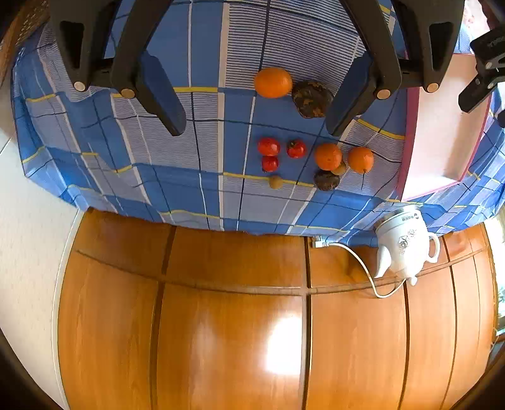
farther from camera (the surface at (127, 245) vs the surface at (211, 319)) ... the surface at (127, 245)
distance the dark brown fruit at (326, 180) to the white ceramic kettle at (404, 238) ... 10.9 inches
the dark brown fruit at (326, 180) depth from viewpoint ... 11.9 inches
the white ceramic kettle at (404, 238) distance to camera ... 13.8 inches
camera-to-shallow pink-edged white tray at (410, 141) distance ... 8.3 inches
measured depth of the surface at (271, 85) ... 6.8 inches
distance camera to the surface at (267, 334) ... 14.9 inches
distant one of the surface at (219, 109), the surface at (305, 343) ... the surface at (305, 343)
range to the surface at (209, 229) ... 20.1 inches
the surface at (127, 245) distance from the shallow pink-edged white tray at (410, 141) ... 27.5 inches
